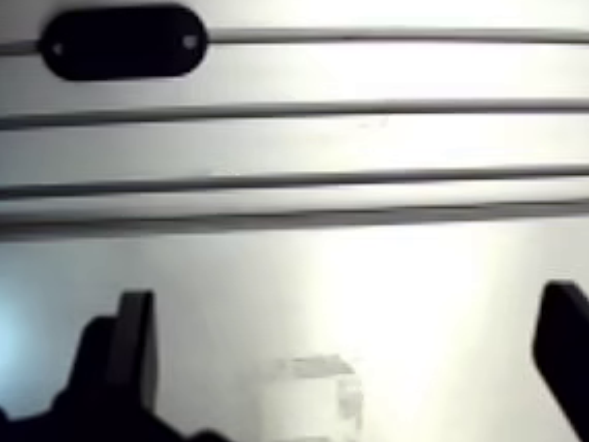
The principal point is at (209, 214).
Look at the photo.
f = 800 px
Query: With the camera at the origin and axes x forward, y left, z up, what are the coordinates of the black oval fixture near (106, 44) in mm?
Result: [474, 63, 104]
